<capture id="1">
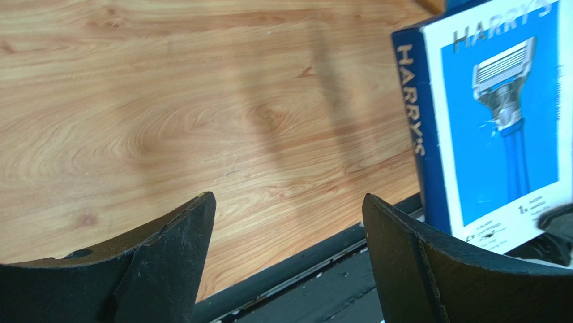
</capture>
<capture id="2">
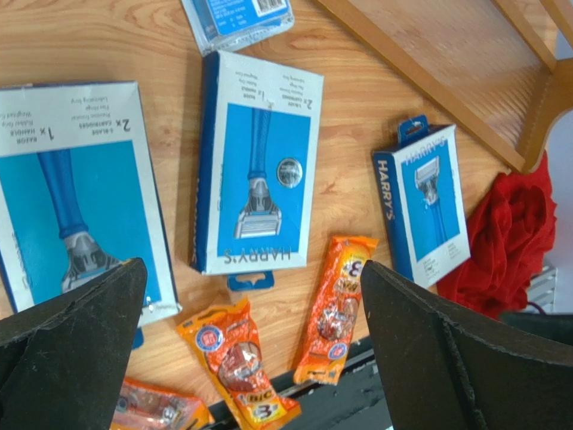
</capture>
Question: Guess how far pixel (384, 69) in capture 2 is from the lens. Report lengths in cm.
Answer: ~47.0 centimetres

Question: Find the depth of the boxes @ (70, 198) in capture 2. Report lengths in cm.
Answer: ~26.5 centimetres

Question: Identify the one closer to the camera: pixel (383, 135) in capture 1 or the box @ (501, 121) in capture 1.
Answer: The box @ (501, 121) in capture 1

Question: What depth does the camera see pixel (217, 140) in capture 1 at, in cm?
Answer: ~29.4 centimetres

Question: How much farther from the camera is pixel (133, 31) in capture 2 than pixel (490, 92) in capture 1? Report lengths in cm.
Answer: 11.7 centimetres

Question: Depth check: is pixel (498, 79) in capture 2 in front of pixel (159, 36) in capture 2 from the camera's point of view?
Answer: No

